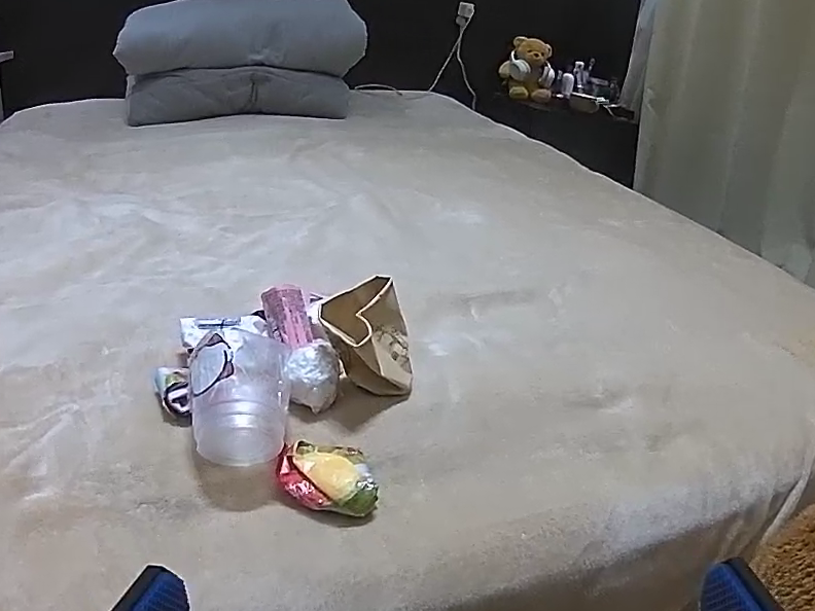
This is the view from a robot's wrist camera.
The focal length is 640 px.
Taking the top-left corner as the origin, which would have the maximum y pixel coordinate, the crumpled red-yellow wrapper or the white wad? the crumpled red-yellow wrapper
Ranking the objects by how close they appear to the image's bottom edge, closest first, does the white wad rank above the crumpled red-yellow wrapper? no
